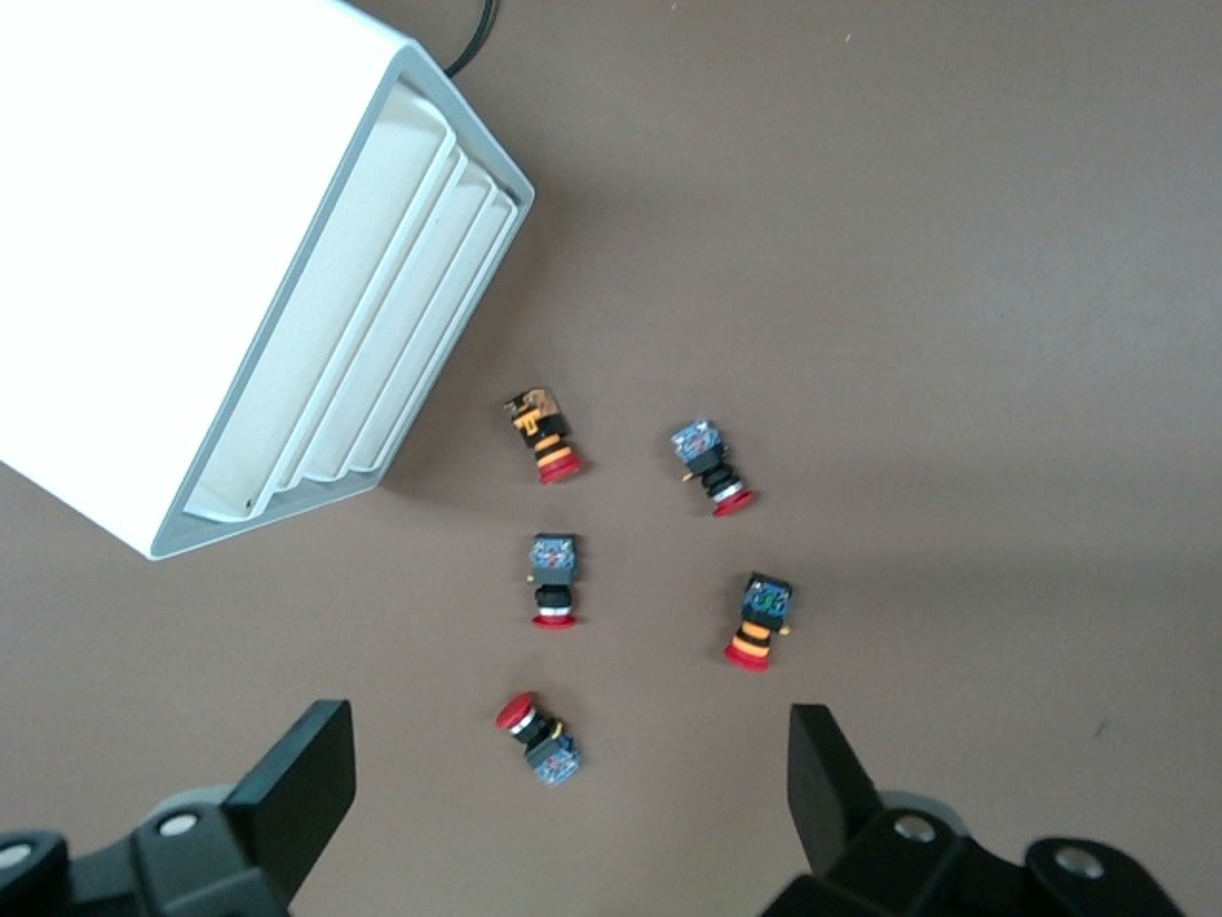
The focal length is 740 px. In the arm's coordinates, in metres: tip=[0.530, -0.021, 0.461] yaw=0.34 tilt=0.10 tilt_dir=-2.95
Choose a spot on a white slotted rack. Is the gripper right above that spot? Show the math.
White slotted rack: at (289, 325)
Spot straight below the gripper: (659, 498)
Error right in the image: about -0.176 m
Error up in the image: about 0.121 m
Image right, in the arm's axes = (cos(yaw), sin(yaw)) = (cos(0.34), sin(0.34)) = (0.943, 0.333)
Image up, in the arm's axes = (-sin(yaw), cos(yaw)) = (-0.333, 0.943)
Move = error right * image right + error up * image up = -0.176 * (0.943, 0.333) + 0.121 * (-0.333, 0.943) = (-0.206, 0.055) m
Target = tip + move = (0.530, -0.021) + (-0.206, 0.055) = (0.324, 0.034) m
Length of the move = sqrt((-0.206)^2 + 0.055^2) = 0.213 m
Lined up (within 0.02 m)? 0.213 >= 0.02, so no
